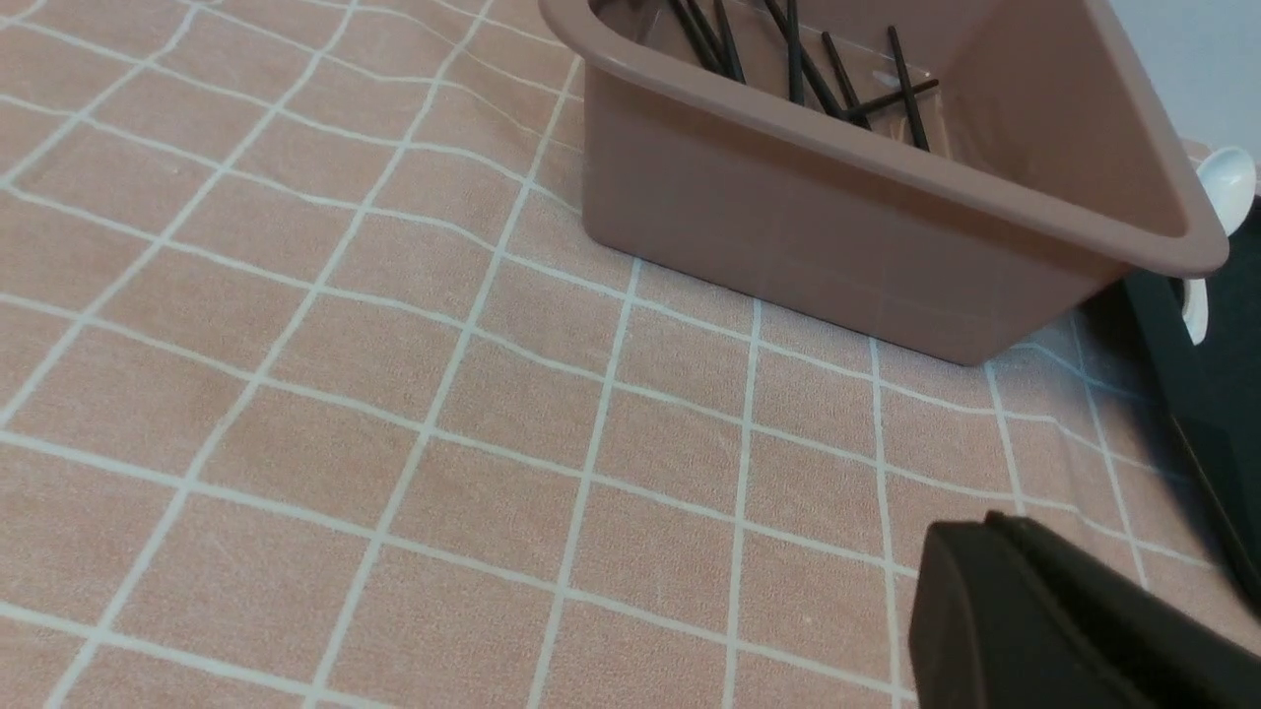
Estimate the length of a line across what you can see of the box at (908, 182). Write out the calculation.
Physical size ≈ 20.5 cm
Edge pixels: (583, 182), (1202, 182)
Size in the image = 1202 - 583 = 619 px
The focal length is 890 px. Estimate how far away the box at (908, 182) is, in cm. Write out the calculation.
Distance = focal length · physical size / size in the image = 890 · 20.5 / 619 = 29.5 cm
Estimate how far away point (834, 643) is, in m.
0.243
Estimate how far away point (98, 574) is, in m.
0.199
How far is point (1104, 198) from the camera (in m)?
0.323
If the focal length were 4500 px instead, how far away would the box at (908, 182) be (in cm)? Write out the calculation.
Distance = focal length · physical size / size in the image = 4500 · 20.5 / 619 = 149.0 cm
